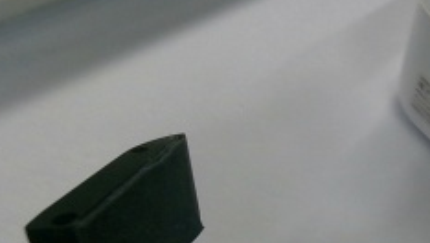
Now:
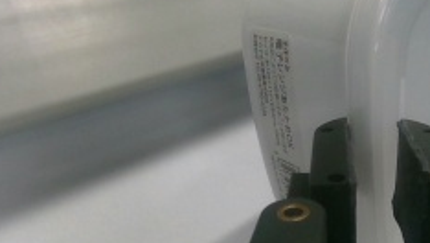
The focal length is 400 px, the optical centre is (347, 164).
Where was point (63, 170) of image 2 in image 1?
[143, 24]
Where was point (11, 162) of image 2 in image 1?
[97, 21]
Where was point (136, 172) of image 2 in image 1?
[212, 21]
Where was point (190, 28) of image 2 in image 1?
out of view
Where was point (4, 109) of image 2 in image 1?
out of view
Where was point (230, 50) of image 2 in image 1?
out of view
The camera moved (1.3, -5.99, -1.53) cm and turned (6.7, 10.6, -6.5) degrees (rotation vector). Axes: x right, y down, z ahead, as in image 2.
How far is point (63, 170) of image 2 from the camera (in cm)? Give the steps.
Match in image 1: (143, 24)
Lens distortion: small
With the camera's turn undone = (143, 24) rotated by (-6.7, -10.6, 6.5) degrees = (67, 34)
Parallax in y = 34 − 170 = -136 px
Pixels from centre = 34 − 164 = -130 px
Depth = (focal length × move down − pixels from centre × move ahead) ÷ parallax = (400 × (-5.99) − (-130) × (-1.53)) ÷ (-136) = (-2396 − 198.9) ÷ (-136) = -2594.9 ÷ (-136) = 19.1 cm
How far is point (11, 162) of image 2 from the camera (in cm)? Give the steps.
Match in image 1: (97, 21)
Lens distortion: small
With the camera's turn undone = (97, 21) rotated by (-6.7, -10.6, 6.5) degrees = (12, 22)
Parallax in y = 22 − 162 = -140 px
Pixels from centre = 22 − 164 = -142 px
Depth = (focal length × move down − pixels from centre × move ahead) ÷ parallax = (400 × (-5.99) − (-142) × (-1.53)) ÷ (-140) = (-2396 − 217.26) ÷ (-140) = -2613.26 ÷ (-140) = 18.7 cm
